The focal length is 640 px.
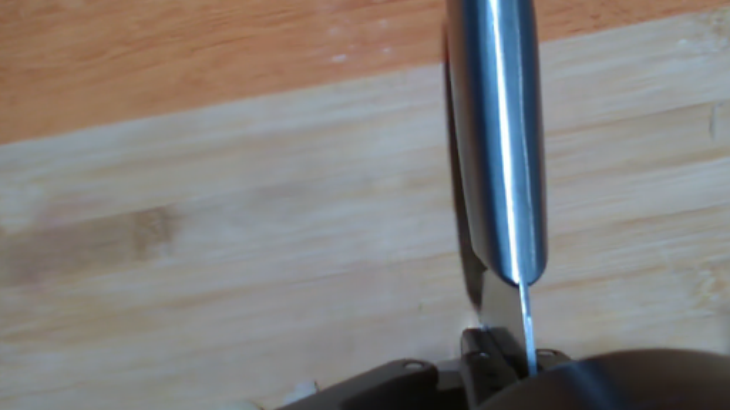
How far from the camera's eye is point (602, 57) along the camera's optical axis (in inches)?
9.57

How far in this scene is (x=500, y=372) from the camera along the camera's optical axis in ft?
0.433

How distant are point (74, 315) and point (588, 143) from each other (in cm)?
20.2

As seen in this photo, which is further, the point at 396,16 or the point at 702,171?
the point at 396,16

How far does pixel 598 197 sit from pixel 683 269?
0.039 m

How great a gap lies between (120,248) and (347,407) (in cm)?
15.6

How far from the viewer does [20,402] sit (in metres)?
0.240

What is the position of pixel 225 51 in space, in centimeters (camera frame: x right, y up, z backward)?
(-5.9, 6.5, -27.3)

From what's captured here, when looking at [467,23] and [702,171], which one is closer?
[467,23]

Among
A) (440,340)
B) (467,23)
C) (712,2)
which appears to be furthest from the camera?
(712,2)

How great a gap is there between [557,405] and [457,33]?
107mm

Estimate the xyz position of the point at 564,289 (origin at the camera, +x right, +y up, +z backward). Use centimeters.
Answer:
(7.2, -3.1, -23.2)

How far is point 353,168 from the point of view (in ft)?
0.799

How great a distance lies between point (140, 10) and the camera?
27.9 centimetres

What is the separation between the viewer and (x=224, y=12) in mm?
276

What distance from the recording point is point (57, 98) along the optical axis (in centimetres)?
27.6

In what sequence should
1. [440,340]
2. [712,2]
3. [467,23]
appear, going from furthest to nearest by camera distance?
[712,2] → [440,340] → [467,23]

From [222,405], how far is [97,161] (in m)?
0.104

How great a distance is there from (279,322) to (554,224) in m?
0.107

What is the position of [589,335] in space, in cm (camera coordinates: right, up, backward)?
(8.0, -4.6, -22.8)

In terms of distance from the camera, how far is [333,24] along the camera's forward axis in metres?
0.271

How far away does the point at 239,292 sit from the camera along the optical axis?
24.0 centimetres
